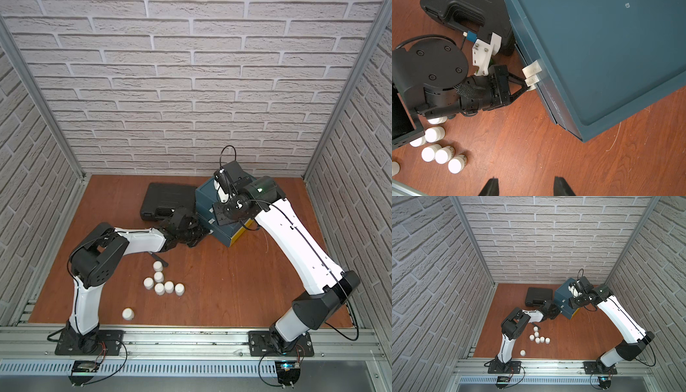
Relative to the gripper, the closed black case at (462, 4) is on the left.
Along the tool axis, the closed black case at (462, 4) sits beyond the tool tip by 31 cm.
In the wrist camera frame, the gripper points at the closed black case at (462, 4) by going up.
